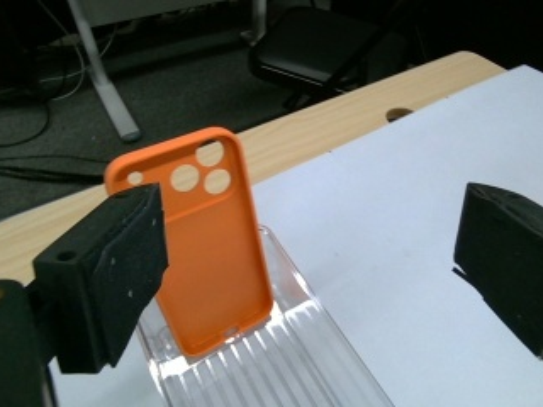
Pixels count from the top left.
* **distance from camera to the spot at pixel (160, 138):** 136 centimeters.
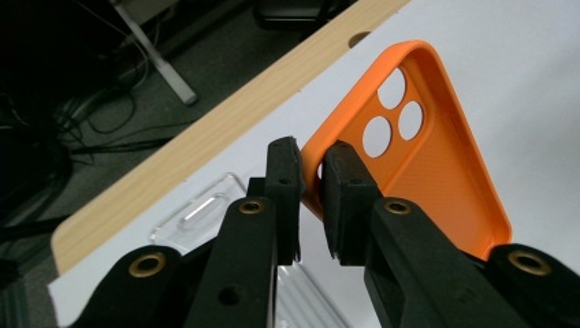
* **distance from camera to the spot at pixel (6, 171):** 113 centimeters.
